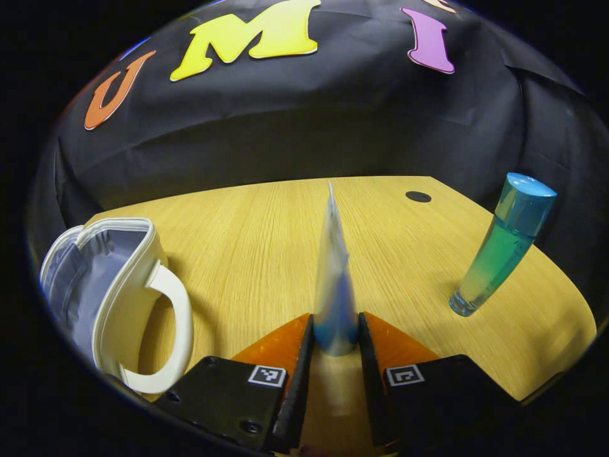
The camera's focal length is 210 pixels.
<question>Tell me which of the point at (425,124) and the point at (440,360) sits nearer to the lens.</question>
<answer>the point at (440,360)</answer>
<question>What depth does the camera see the point at (477,291) at? A rough figure will do. Say it as you would aloud.</question>
<answer>eleven centimetres</answer>
<question>I need to know if the point at (314,202) is closer than 80 centimetres to the camera. Answer yes or no.</question>
<answer>yes</answer>
<question>Tell me the distance between the point at (425,124) and the point at (440,360). A rough figure will do. Say it as you would aloud.</question>
<answer>fifty-one centimetres</answer>
<question>Is the point at (318,204) less than 20 centimetres away from where the picture was taken? Answer yes or no.</question>
<answer>no</answer>
<question>distance camera the point at (469,336)
A rough figure will do. Say it as you would aloud.</question>
<answer>ten centimetres</answer>
<question>Work out how far the point at (307,202) is from the camera's viewpoint. A rough figure will do. Say it as you would aloud.</question>
<answer>thirty-five centimetres</answer>
